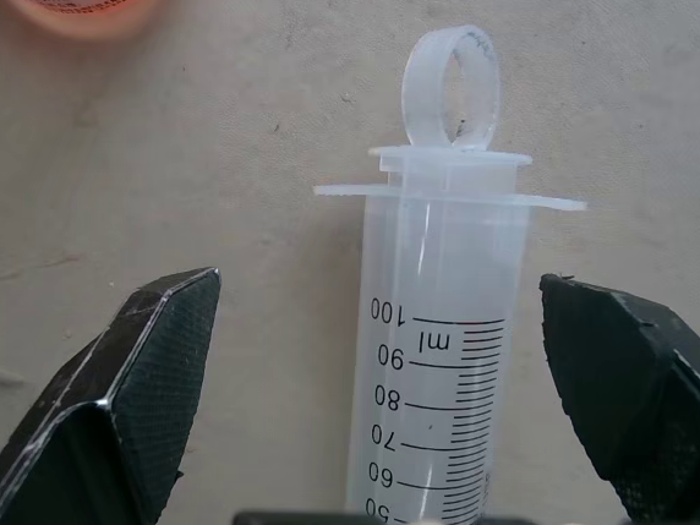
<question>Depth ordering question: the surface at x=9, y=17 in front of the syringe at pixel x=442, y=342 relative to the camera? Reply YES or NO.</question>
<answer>NO.</answer>
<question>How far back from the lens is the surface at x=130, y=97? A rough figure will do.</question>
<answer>14 centimetres.</answer>
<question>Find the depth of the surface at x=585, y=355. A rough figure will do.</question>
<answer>9 centimetres.</answer>
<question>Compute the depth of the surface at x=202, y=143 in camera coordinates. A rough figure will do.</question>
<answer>14 centimetres.</answer>
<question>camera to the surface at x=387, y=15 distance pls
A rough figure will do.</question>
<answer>14 centimetres.</answer>
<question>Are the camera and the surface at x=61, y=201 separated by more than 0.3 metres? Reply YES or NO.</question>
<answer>NO.</answer>
